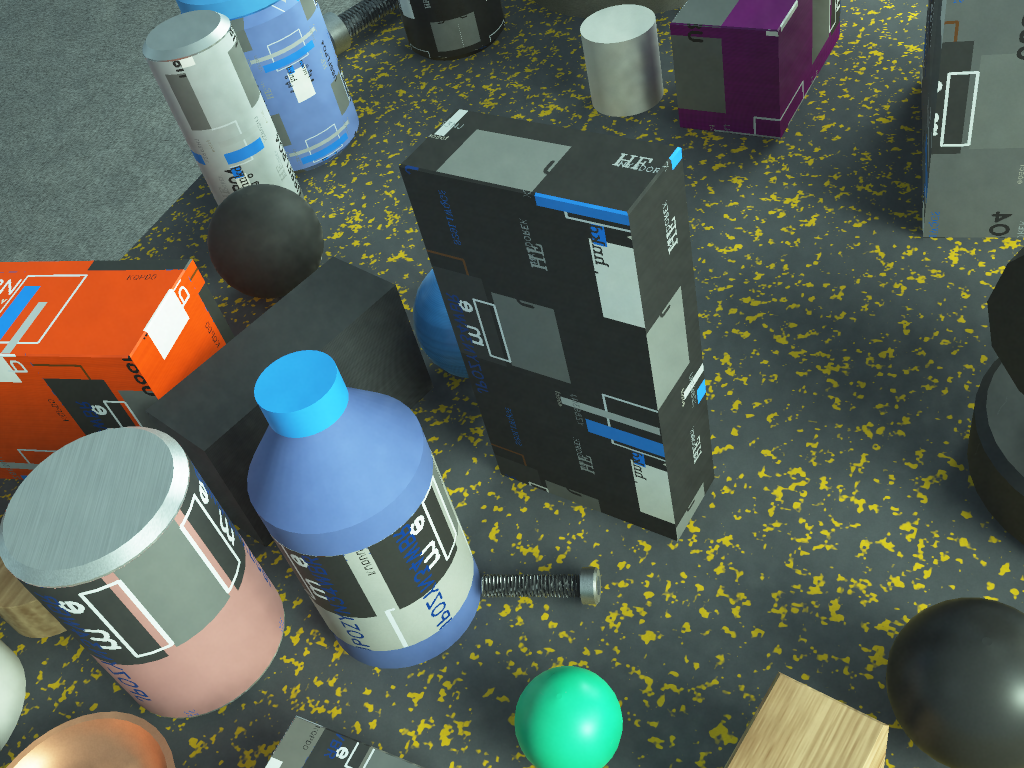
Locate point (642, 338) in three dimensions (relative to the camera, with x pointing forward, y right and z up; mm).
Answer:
(366, 46, 16)

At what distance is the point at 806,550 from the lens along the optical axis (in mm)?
437

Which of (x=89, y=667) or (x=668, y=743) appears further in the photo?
(x=89, y=667)

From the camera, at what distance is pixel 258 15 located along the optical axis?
25.21 inches

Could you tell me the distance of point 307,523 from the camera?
14.52 inches

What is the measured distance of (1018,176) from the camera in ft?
1.677

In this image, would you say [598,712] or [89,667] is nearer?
[598,712]

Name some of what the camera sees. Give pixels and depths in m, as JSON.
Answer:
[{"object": "ball", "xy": [568, 719], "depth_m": 0.366}, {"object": "cylinder", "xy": [622, 60], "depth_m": 0.659}]

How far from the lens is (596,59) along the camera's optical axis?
2.183 feet

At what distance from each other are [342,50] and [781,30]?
0.375 metres

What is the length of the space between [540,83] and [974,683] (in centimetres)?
52.8

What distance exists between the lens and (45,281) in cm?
51.3

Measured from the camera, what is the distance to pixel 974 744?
13.00 inches

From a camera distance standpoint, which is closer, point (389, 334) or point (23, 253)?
point (389, 334)

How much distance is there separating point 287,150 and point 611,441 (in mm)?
382

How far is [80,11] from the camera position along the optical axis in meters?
3.192

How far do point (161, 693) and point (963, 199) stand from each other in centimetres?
44.3

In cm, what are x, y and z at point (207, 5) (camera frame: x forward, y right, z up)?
(63.3, -18.5, 23.0)
